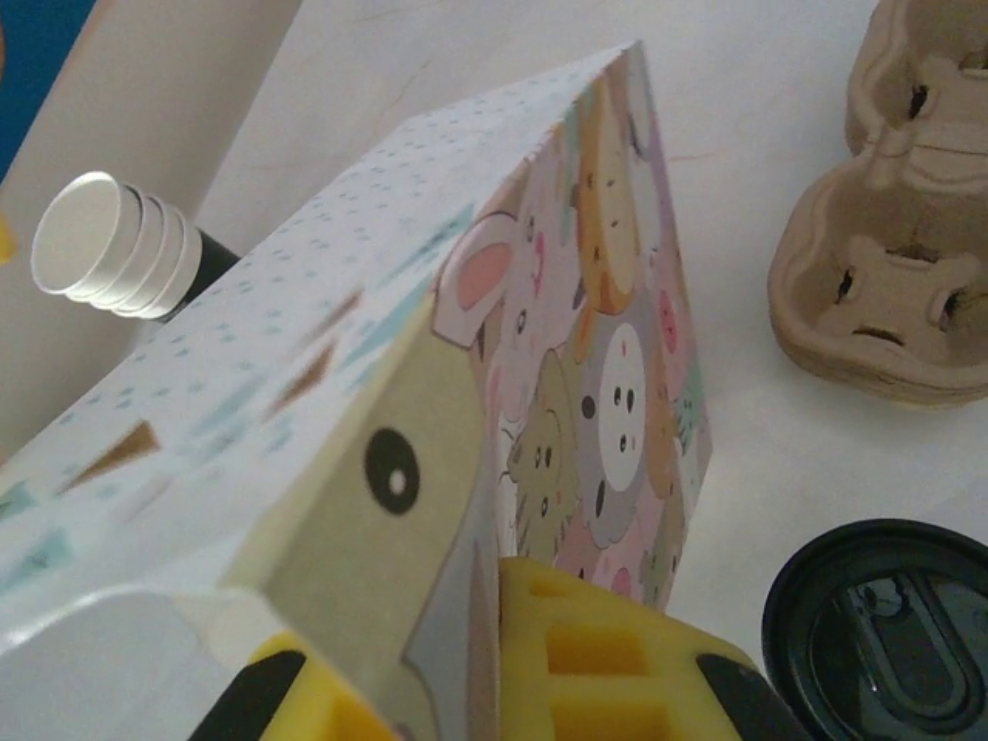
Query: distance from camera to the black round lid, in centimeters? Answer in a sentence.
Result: It's roughly 19.5 cm from the lens.
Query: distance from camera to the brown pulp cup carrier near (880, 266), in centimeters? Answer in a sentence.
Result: It's roughly 30.2 cm from the lens.
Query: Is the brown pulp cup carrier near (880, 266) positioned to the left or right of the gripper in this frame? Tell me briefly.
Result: Easy: right.
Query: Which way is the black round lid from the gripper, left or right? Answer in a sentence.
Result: That's right.
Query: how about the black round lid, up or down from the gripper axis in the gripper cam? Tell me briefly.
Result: Looks like down.
